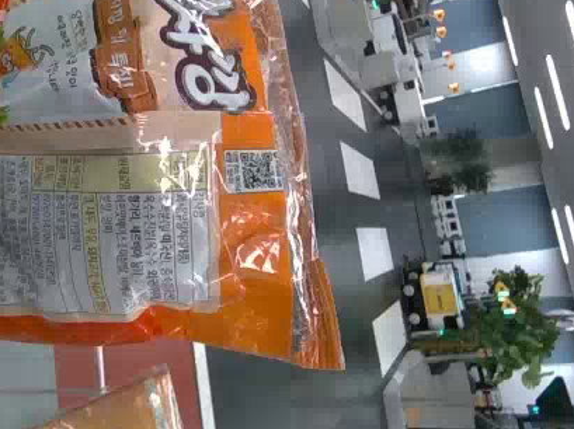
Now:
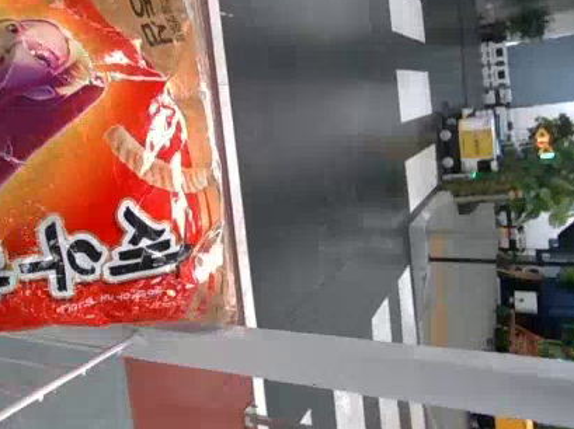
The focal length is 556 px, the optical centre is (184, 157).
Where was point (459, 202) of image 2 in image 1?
[430, 362]
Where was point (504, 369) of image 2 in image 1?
out of view
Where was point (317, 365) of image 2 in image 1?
out of view
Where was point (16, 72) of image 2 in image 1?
out of view
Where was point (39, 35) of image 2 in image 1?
out of view
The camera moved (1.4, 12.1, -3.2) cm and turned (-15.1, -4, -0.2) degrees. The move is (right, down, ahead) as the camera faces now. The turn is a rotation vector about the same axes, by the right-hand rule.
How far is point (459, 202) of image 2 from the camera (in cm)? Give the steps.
In image 1: (430, 362)
Lens distortion: small
Without the rotation = (430, 362) rotated by (15.1, 4, 0.2) degrees = (461, 212)
Shift in y = 212 - 202 = 10 px
Pixels from centre = 212 - 157 = 55 px
Depth = (focal length × move down - pixels from centre × move ahead) / shift = (556 × 12.1 - 55 × (-3.2)) / 10 = (6727.6 - (-176)) / 10 = 6903.6 / 10 = 690.4 cm
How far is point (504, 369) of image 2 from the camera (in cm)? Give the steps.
In image 1: out of view, so can't triangulate
Estimated depth ≈ 18.0 cm
